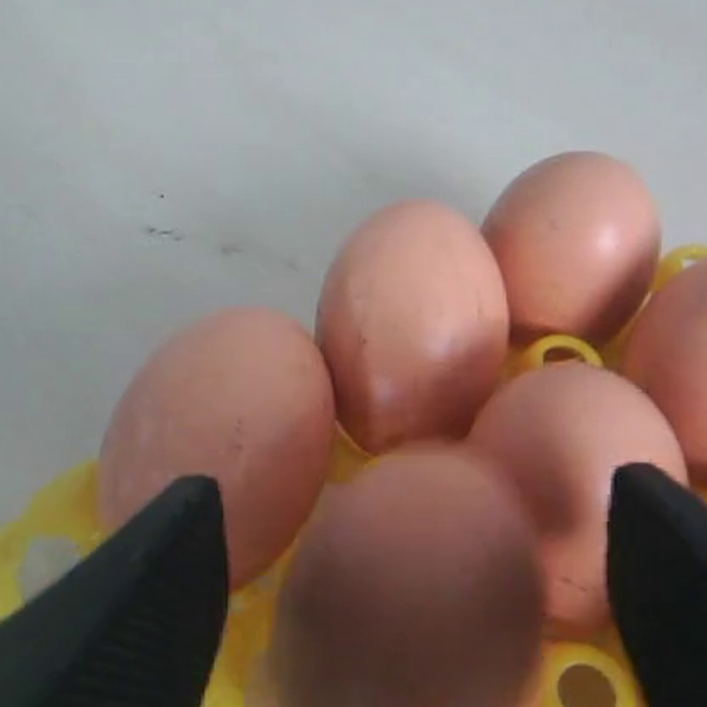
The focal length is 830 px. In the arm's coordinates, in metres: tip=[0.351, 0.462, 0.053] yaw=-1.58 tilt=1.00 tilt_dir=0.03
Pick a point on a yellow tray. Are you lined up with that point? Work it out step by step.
Yellow tray: at (588, 699)
Spot straight below the gripper: (414, 533)
Offset right in the picture ≈ 0.027 m
Offset up in the picture ≈ -0.016 m
Picture right, in the arm's axes = (cos(yaw), sin(yaw)) = (cos(-1.58), sin(-1.58)) = (-0.009, -1.000)
Picture up, in the arm's axes = (-sin(yaw), cos(yaw)) = (1.000, -0.009)
Move = offset right × picture right + offset up × picture up = 0.027 × (-0.009, -1.000) + (-0.016) × (1.000, -0.009) = (-0.016, -0.027) m
Target = tip + move = (0.351, 0.462) + (-0.016, -0.027) = (0.335, 0.435) m
Distance to move = √((-0.016)² + (-0.027)²) = 0.031 m
Lined up (within 0.02 m)? 0.031 ≥ 0.02, so no
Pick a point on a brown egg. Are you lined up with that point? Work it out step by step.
Brown egg: at (232, 404)
Spot straight below the gripper: (414, 533)
Offset right in the picture ≈ -0.034 m
Offset up in the picture ≈ 0.031 m
Picture right, in the arm's axes = (cos(yaw), sin(yaw)) = (cos(-1.58), sin(-1.58)) = (-0.009, -1.000)
Picture up, in the arm's axes = (-sin(yaw), cos(yaw)) = (1.000, -0.009)
Move = offset right × picture right + offset up × picture up = -0.034 × (-0.009, -1.000) + 0.031 × (1.000, -0.009) = (0.031, 0.034) m
Target = tip + move = (0.351, 0.462) + (0.031, 0.034) = (0.382, 0.496) m
Distance to move = √(0.031² + 0.034²) = 0.046 m
Lined up (within 0.02 m)? 0.046 ≥ 0.02, so no
